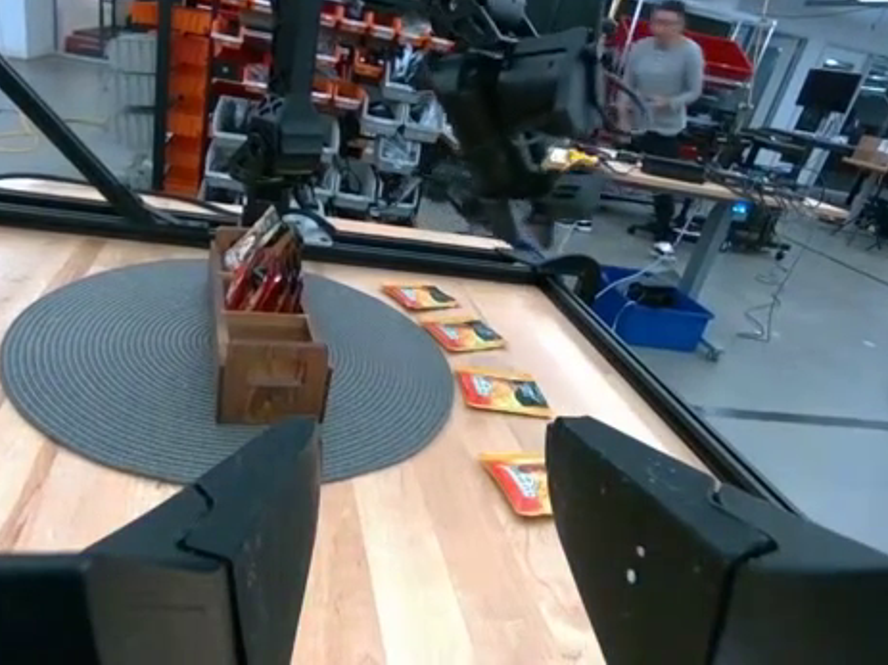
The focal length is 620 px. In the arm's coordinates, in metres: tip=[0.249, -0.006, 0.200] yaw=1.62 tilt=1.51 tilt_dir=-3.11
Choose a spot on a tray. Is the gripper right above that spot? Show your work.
Tray: at (269, 349)
Spot straight below the gripper: below the picture
Offset right in the picture ≈ -0.061 m
Offset up in the picture ≈ 0.291 m
Picture right, in the arm's axes = (cos(yaw), sin(yaw)) = (cos(1.62), sin(1.62)) = (-0.049, 0.999)
Picture up, in the arm's axes = (-sin(yaw), cos(yaw)) = (-0.999, -0.049)
Move = offset right × picture right + offset up × picture up = -0.061 × (-0.049, 0.999) + 0.291 × (-0.999, -0.049) = (-0.288, -0.075) m
Target = tip + move = (0.249, -0.006) + (-0.288, -0.075) = (-0.039, -0.081) m
Distance to move = √((-0.288)² + (-0.075)²) = 0.298 m
Lined up (within 0.02 m)? 0.298 ≥ 0.02, so no
